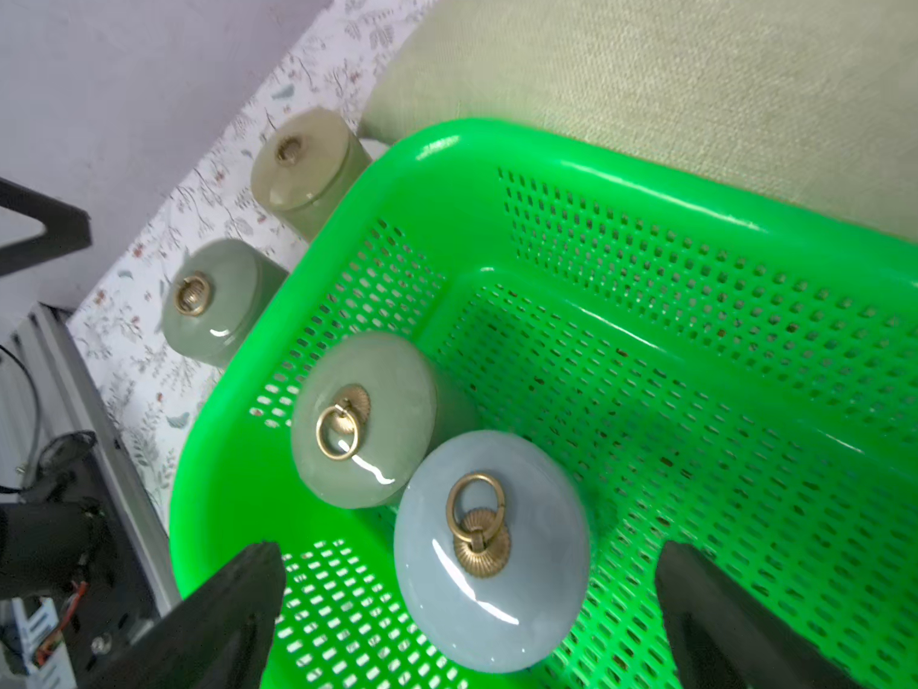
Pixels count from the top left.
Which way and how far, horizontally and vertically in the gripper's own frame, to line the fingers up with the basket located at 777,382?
right by 0.152m, then down by 0.020m

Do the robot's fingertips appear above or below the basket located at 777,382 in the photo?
below

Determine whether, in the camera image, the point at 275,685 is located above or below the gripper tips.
below

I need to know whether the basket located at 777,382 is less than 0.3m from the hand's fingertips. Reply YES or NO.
YES

